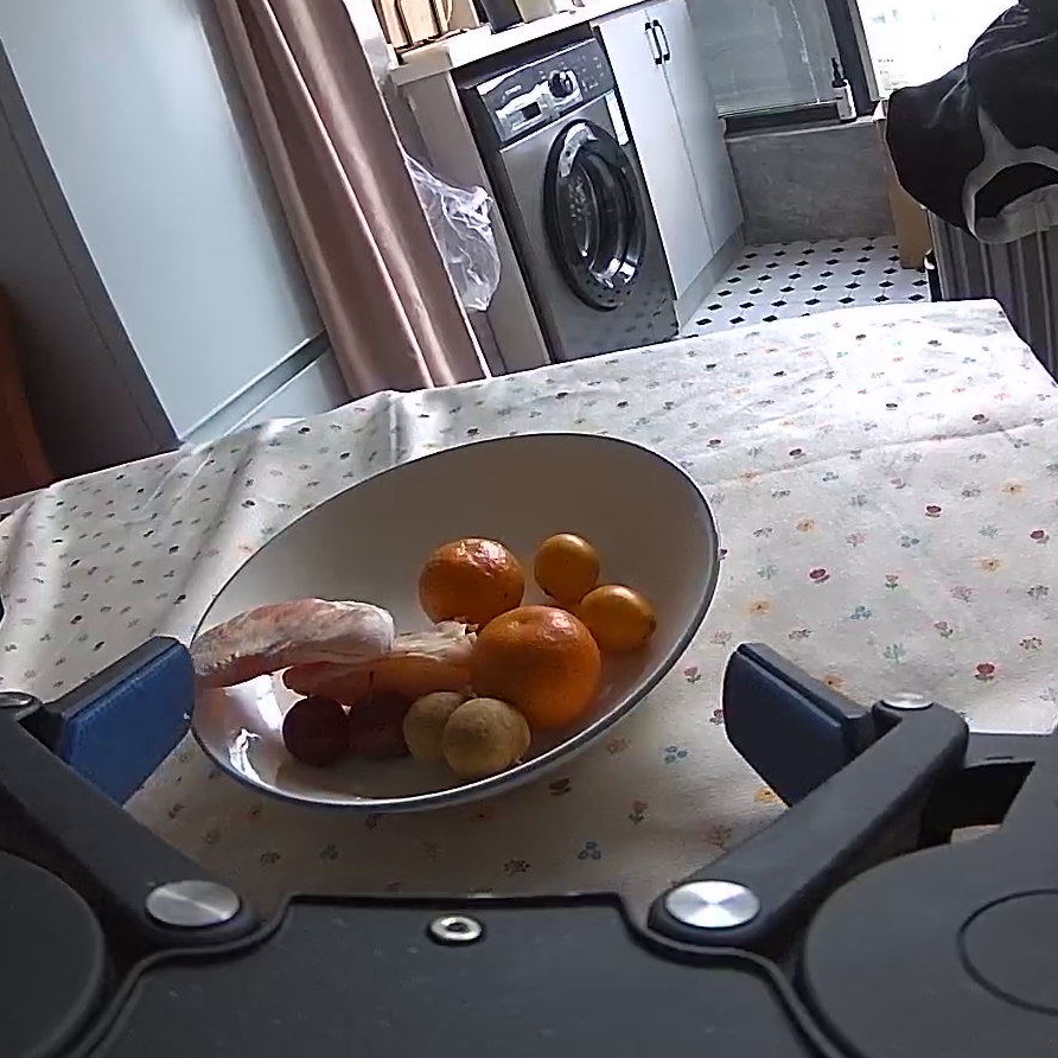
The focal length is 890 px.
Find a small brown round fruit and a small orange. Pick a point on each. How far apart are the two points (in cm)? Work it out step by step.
Small brown round fruit: at (485, 733), depth ≈ 24.5 cm
Small orange: at (537, 658), depth ≈ 26.6 cm
Gap in the image plane ≈ 2.4 cm
Depth gap = 26.6 − 24.5 = 2.1 cm
Distance = √(gap in the image plane² + depth gap²) = √(2.4² + 2.1²) = 3.2 cm
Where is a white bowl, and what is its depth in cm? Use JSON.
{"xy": [359, 546], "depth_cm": 39.0}
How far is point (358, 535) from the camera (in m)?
0.39
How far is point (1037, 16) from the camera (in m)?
0.84
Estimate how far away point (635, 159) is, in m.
2.10
